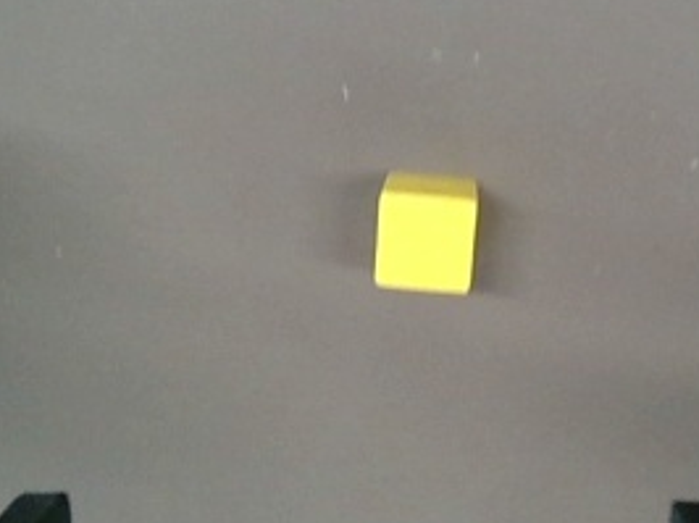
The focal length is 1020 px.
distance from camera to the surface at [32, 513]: 14.9 centimetres
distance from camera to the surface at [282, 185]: 57.6 centimetres
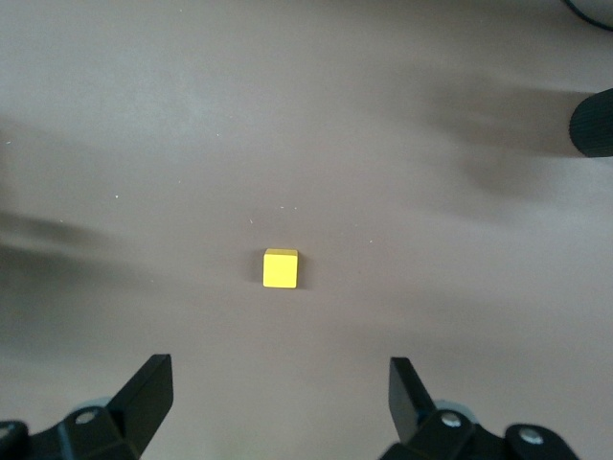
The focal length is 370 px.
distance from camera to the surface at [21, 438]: 10.0 centimetres
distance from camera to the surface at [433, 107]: 56.2 centimetres
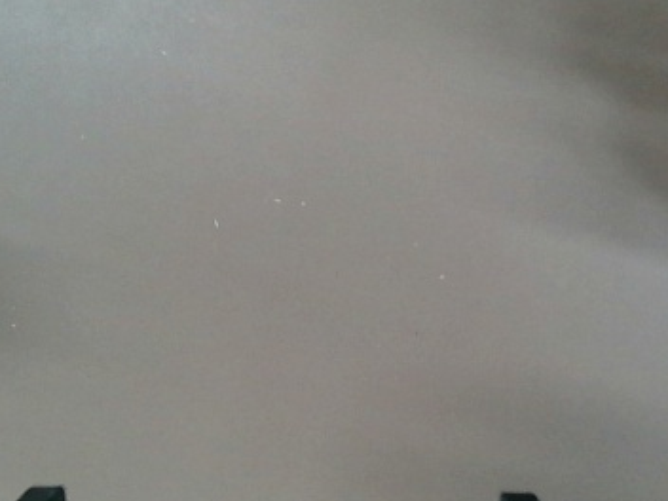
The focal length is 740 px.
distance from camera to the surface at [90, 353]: 62.6 centimetres
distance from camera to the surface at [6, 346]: 62.5 centimetres
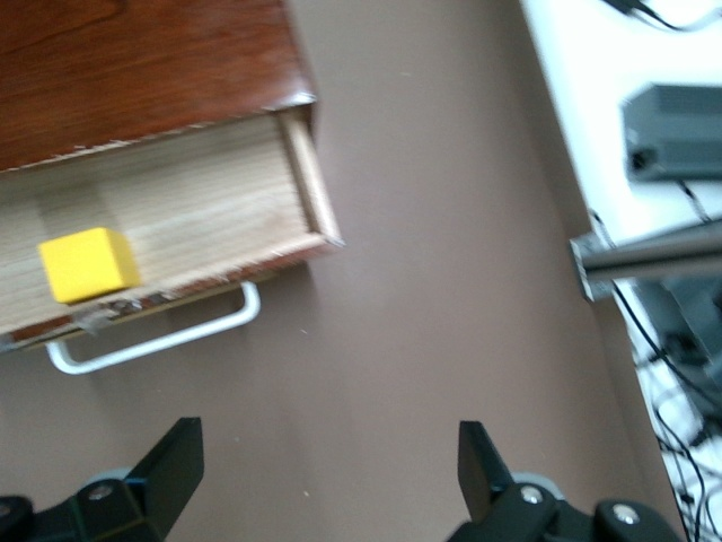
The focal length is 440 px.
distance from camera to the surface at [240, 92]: 32.2 centimetres
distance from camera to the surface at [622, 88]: 57.8 centimetres
